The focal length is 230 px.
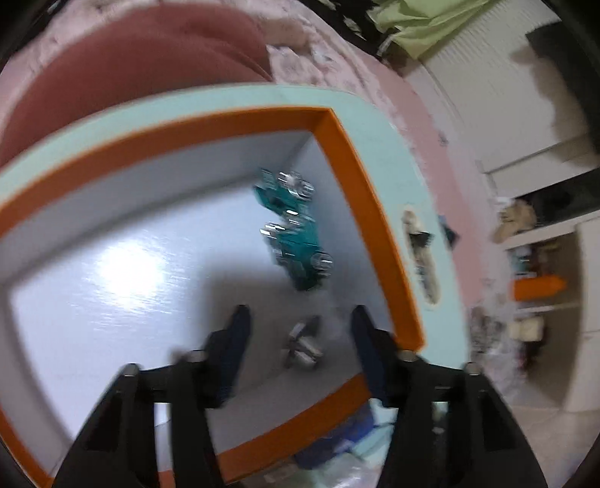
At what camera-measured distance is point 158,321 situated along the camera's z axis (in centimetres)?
11.4

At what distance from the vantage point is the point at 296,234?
0.155 m

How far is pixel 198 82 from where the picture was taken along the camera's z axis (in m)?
0.147

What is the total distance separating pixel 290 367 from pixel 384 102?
1.979ft

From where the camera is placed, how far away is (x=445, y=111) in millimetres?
642

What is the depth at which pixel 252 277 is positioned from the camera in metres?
0.147

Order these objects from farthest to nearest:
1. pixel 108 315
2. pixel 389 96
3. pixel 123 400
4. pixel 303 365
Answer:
pixel 389 96
pixel 303 365
pixel 108 315
pixel 123 400

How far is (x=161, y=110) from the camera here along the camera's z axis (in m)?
0.127

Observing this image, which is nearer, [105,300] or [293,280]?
[105,300]

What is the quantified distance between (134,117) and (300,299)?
0.178 meters

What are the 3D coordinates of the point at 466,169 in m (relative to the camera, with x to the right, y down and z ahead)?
(0.583, -0.268, 0.643)

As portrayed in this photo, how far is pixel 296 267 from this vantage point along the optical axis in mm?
153

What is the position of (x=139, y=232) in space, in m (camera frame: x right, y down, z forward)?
(-0.098, -0.008, 0.119)

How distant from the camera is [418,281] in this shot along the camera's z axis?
0.681 feet

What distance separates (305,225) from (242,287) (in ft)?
0.192

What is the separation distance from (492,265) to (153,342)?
90.7 cm

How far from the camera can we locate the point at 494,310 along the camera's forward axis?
57.8 cm

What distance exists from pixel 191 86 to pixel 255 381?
22.7 cm

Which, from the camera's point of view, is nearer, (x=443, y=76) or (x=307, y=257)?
(x=307, y=257)

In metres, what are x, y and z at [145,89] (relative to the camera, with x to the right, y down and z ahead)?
(-0.120, -0.123, 0.124)

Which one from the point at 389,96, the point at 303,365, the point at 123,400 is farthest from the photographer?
the point at 389,96

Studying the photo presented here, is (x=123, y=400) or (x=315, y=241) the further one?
(x=315, y=241)

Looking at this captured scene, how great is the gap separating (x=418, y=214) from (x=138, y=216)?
25.0 centimetres
